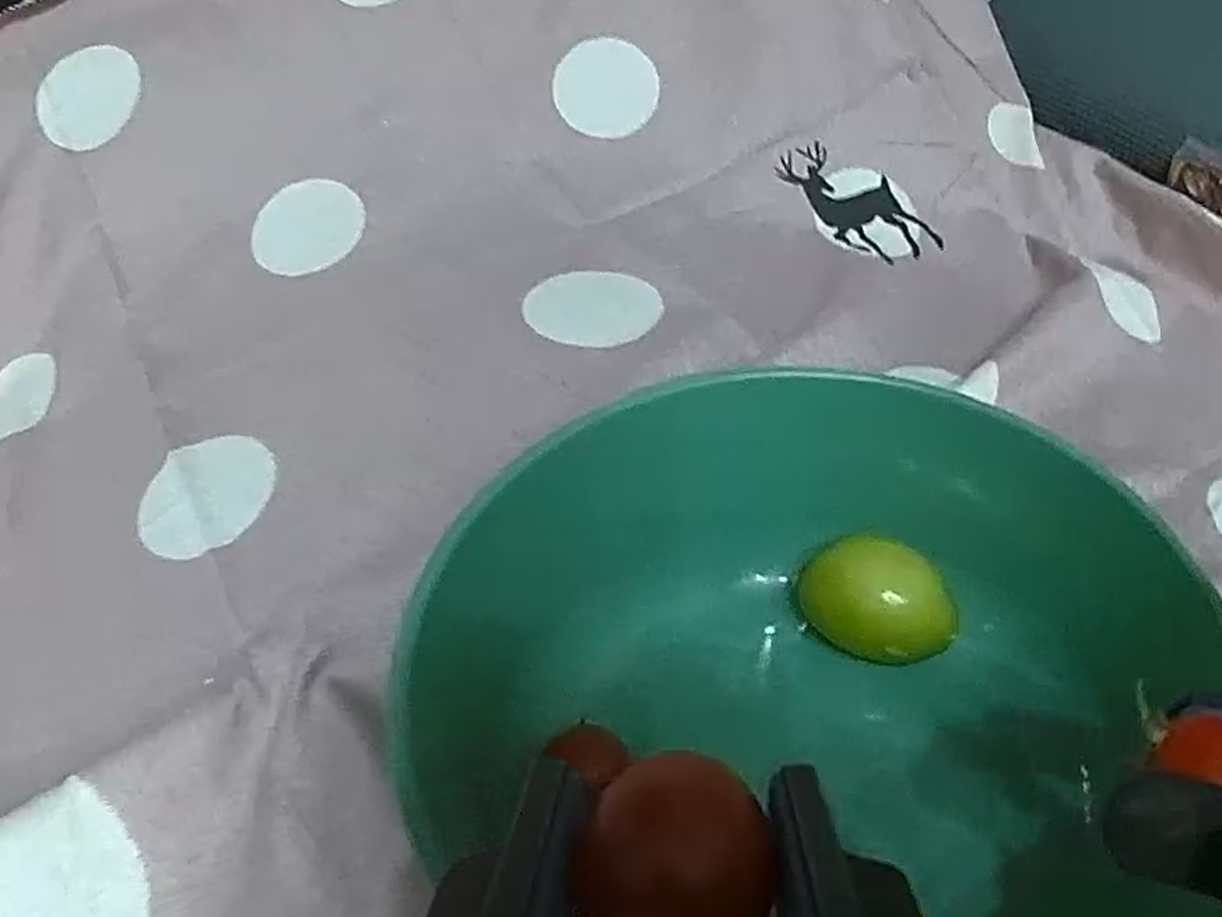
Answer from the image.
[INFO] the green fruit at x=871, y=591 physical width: 2.0 in.
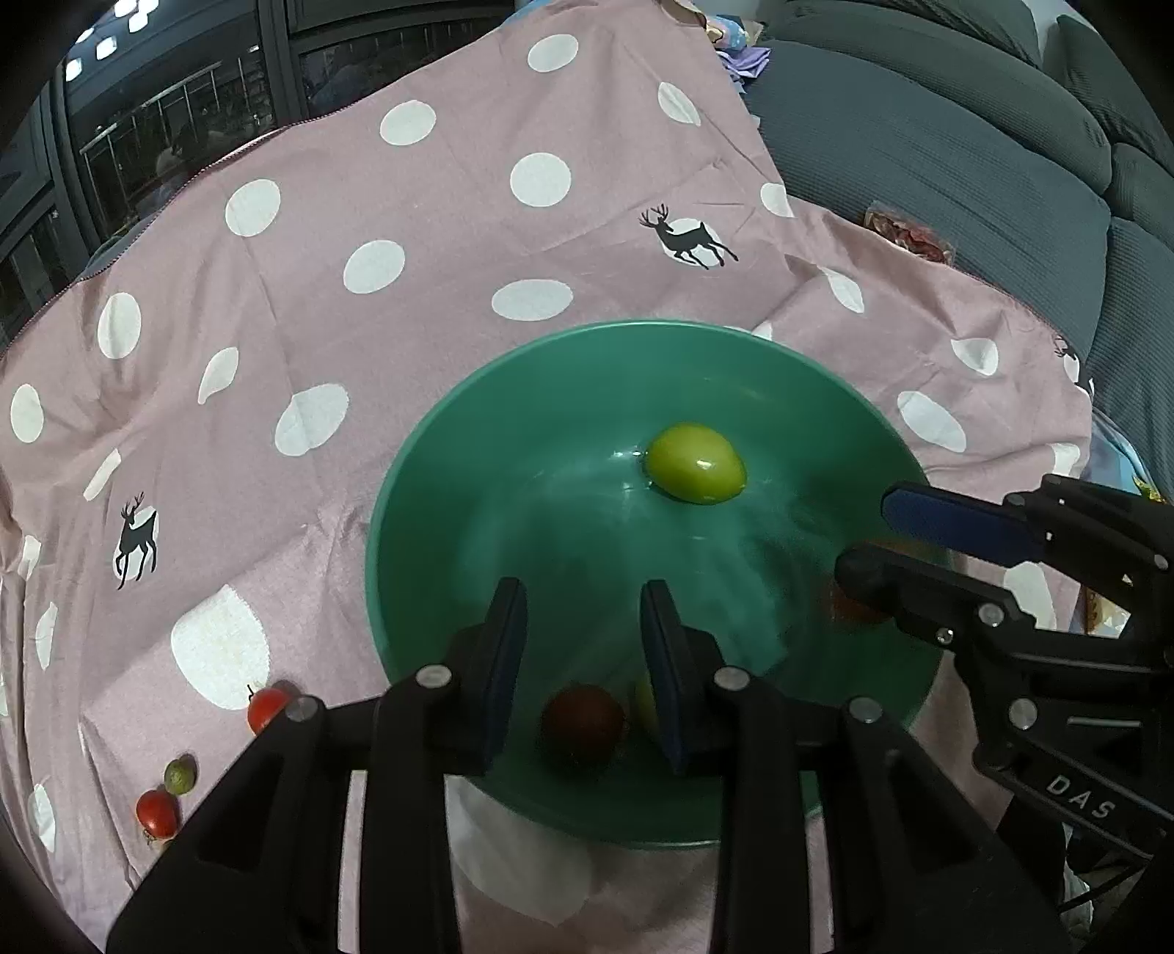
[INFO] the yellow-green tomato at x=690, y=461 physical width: 2.0 in.
